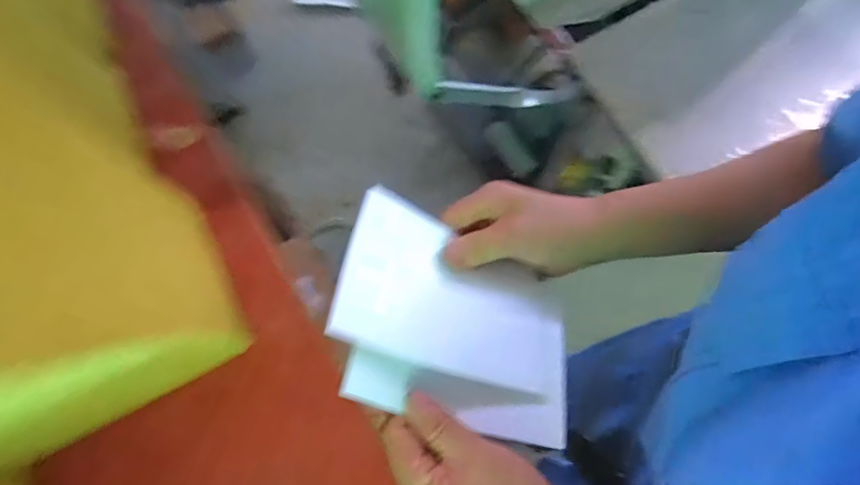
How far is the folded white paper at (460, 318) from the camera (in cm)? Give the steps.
Edge pixels: (334, 289), (564, 346)
Actual size ~ 16.1 cm
Size in the image = sqrt((564 - 334)**2 + (346 - 289)**2) = 237 px
Focal length ~ 510 px
Depth = focal length * actual size / size in the image = 510 * 16.1 / 237 = 34.6 cm
